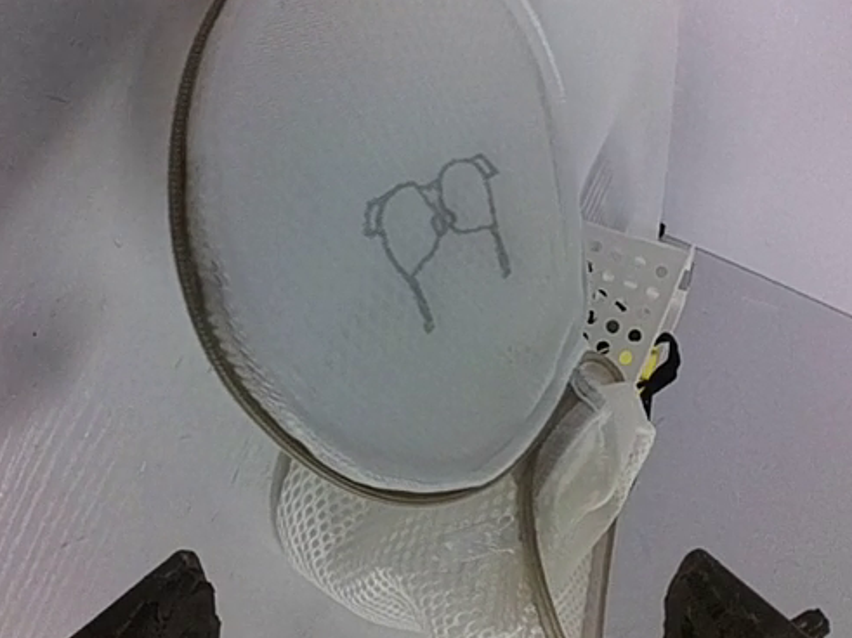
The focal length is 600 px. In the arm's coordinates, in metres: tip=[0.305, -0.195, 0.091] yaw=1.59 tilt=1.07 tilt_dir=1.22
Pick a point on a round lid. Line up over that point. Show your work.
Round lid: pixel (379, 222)
Where the gripper would land: (131, 385)
Offset right in the image ≈ 0.064 m
Offset up in the image ≈ 0.014 m
Image right, in the arm's axes = (cos(yaw), sin(yaw)) = (cos(1.59), sin(1.59)) = (-0.019, 1.000)
Image up, in the arm's axes = (-sin(yaw), cos(yaw)) = (-1.000, -0.019)
Move = offset right · image right + offset up · image up = 0.064 · (-0.019, 1.000) + 0.014 · (-1.000, -0.019) = (-0.015, 0.064) m
Goal = tip + move = (0.305, -0.195) + (-0.015, 0.064) = (0.290, -0.131) m
Distance to move = √((-0.015)² + 0.064²) = 0.066 m
Lined up to begin with (within 0.02 m)? 0.066 ≥ 0.02, so no
